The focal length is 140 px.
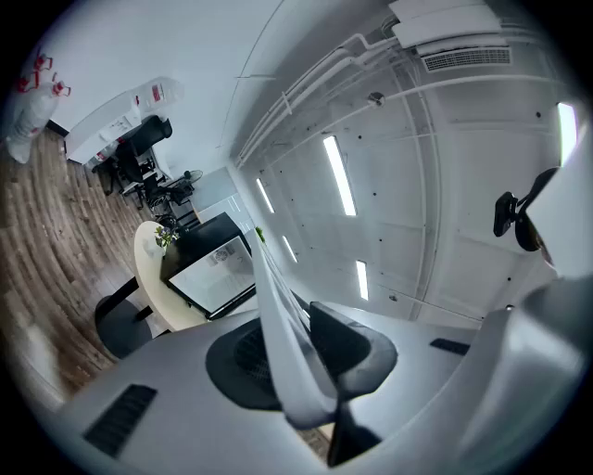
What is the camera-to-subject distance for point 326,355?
0.255 feet

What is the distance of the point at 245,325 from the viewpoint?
6.8cm

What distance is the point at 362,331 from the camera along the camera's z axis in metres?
0.060

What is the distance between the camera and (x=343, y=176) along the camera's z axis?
68.80 inches

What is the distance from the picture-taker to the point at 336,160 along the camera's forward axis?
5.551 feet

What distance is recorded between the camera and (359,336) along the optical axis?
0.060 metres

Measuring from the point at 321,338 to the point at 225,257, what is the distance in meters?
0.966

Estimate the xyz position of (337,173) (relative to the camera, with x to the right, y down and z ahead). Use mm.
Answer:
(562, -882, 1784)

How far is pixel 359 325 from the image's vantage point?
65 millimetres

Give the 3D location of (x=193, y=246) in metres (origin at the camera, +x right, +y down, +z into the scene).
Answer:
(-0.585, 0.052, 0.684)

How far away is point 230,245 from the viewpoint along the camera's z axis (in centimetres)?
88.8

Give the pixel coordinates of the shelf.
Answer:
[277,324]
